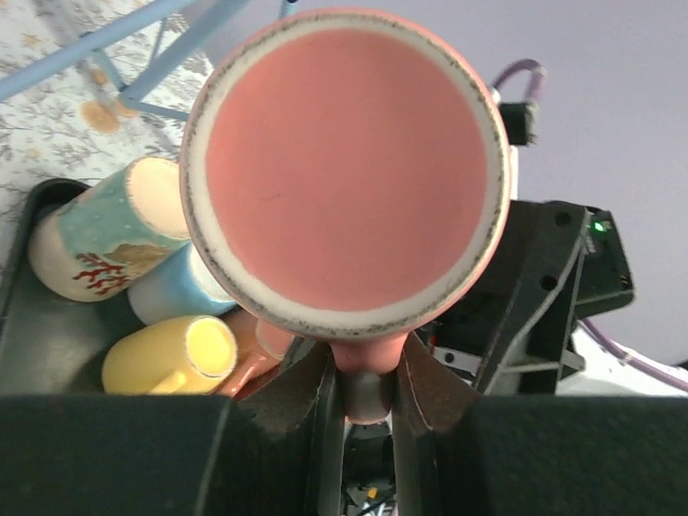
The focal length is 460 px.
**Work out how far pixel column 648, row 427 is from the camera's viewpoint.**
It's about 3.1cm away.

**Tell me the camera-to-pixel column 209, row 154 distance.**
About 8.1cm from the camera.

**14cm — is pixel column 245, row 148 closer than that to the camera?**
Yes

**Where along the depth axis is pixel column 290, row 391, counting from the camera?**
Estimated at 8.4cm.

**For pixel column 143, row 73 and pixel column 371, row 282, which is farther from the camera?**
Probably pixel column 143, row 73.

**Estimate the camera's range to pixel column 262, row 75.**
It's about 8.0cm away.

